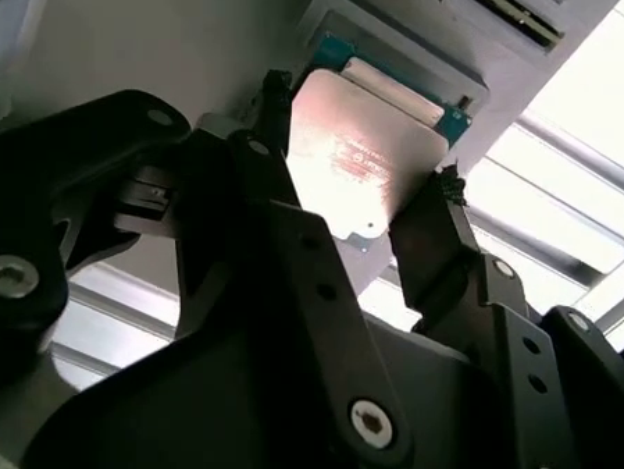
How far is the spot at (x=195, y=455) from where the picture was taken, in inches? Around 2.4 in.
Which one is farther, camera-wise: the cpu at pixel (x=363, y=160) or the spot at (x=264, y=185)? The cpu at pixel (x=363, y=160) is more distant.
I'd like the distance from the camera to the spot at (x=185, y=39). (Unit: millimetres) Roughly 161 mm.
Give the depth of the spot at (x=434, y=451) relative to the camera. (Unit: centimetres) About 7.2 cm.
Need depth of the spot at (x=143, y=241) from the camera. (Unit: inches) Close to 8.2 in.
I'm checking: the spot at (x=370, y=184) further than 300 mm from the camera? no
